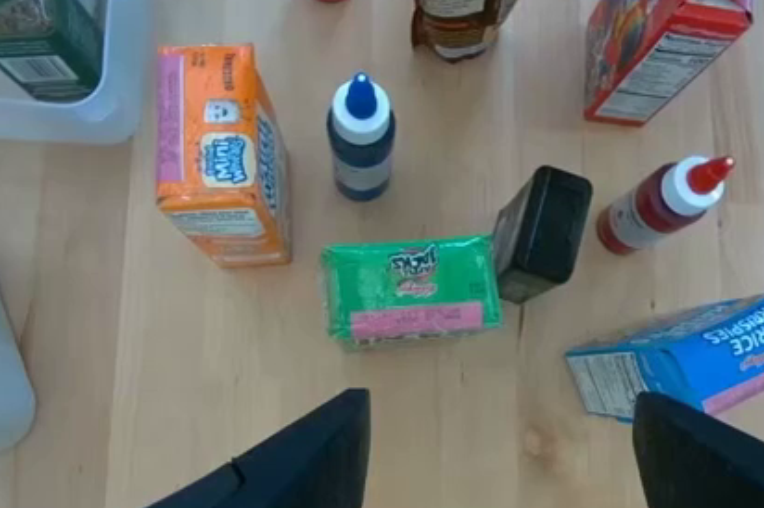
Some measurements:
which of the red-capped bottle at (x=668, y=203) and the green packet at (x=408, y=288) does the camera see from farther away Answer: red-capped bottle
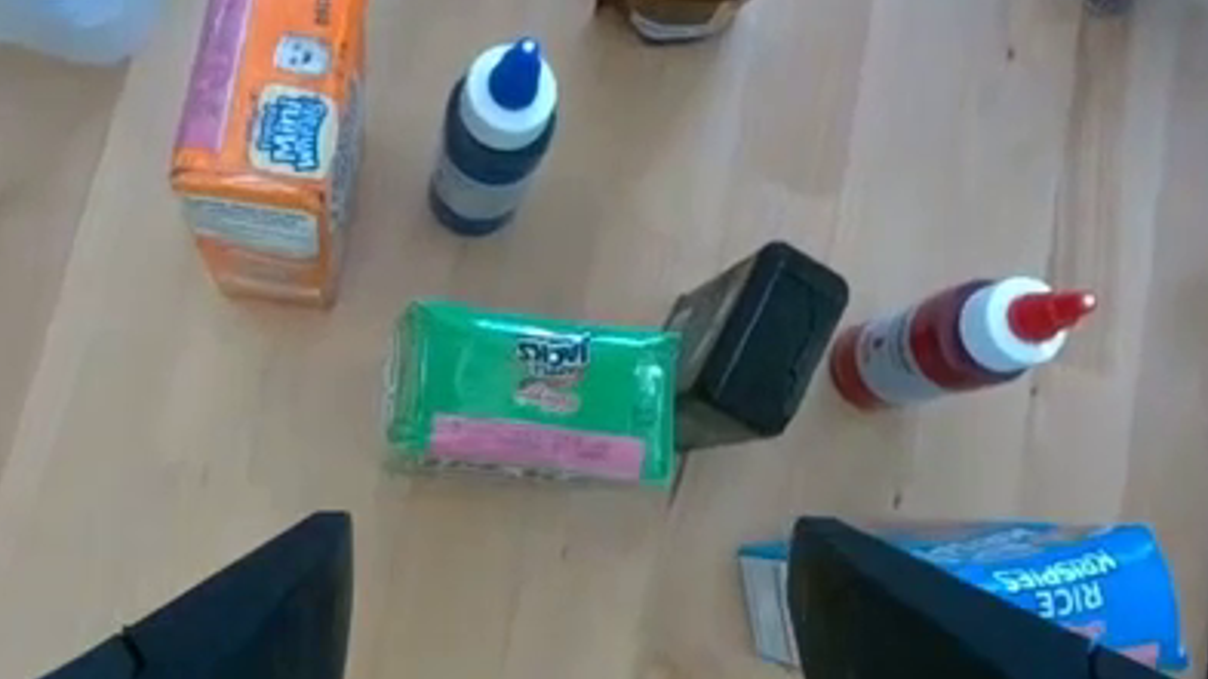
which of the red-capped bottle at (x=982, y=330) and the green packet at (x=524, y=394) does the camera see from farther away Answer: red-capped bottle
